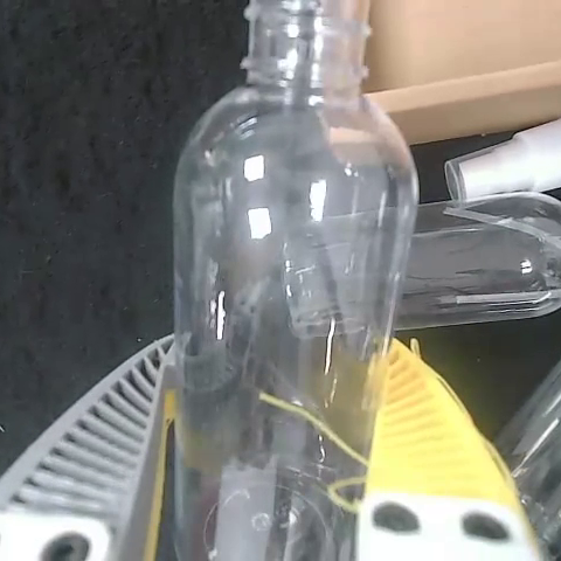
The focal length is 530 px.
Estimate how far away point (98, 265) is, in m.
0.232
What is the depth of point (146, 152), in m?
0.228
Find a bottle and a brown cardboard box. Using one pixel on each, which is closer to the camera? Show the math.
Bottle: pixel (512, 256), depth ≈ 17.5 cm
Brown cardboard box: pixel (459, 67), depth ≈ 20.1 cm
Comparison: 17.5 < 20.1
Answer: bottle
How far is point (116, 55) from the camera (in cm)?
23.3
